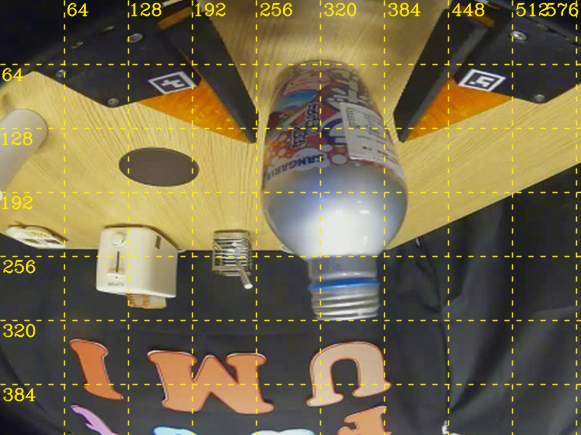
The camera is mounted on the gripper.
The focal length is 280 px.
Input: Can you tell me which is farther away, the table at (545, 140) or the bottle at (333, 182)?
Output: the table
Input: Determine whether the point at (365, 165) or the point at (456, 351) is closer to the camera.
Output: the point at (365, 165)
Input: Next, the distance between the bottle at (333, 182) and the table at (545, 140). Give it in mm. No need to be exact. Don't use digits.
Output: three hundred forty-four millimetres
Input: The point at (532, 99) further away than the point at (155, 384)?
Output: no
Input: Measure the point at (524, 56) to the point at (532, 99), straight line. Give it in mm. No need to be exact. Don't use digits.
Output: twenty-nine millimetres
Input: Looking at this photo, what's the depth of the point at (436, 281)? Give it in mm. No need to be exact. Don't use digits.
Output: one thousand one hundred ten millimetres
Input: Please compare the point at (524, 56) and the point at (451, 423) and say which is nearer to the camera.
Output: the point at (524, 56)
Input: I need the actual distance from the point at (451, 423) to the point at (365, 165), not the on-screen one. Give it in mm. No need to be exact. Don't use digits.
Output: one thousand five hundred fifty-four millimetres
